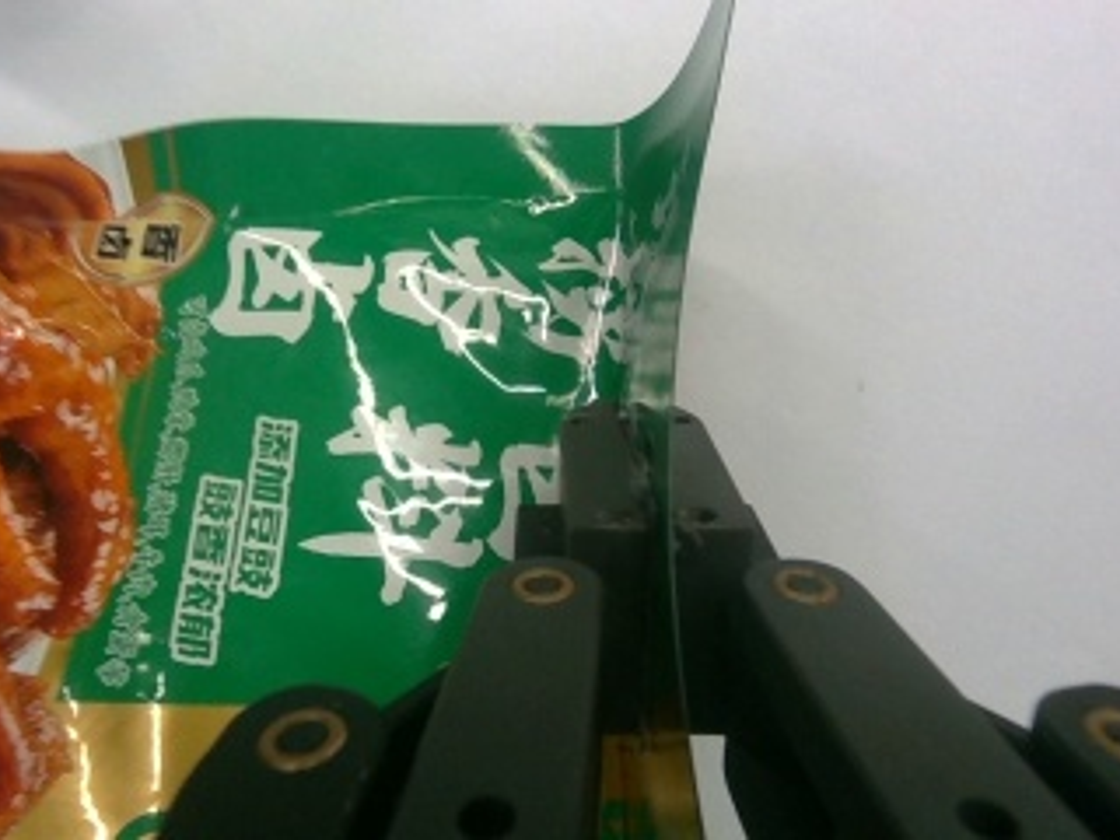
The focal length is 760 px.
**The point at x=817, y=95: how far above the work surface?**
0 millimetres

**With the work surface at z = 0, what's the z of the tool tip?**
26 millimetres

